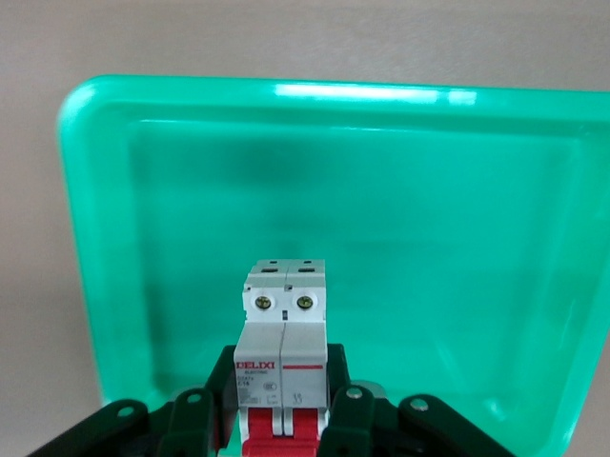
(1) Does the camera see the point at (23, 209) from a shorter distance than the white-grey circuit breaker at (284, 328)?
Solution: No.
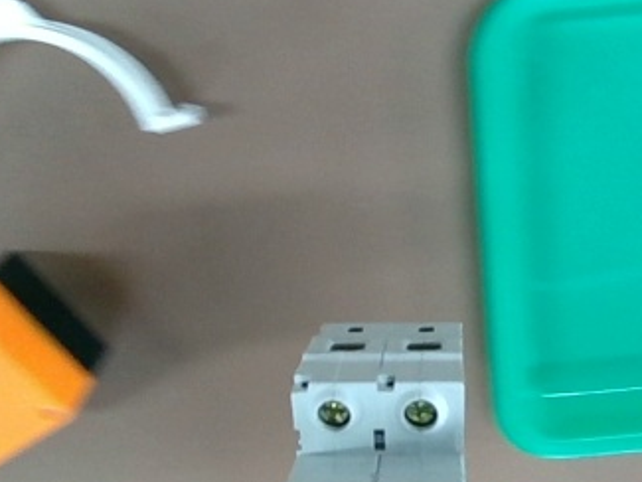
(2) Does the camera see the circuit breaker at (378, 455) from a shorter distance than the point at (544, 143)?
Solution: Yes.
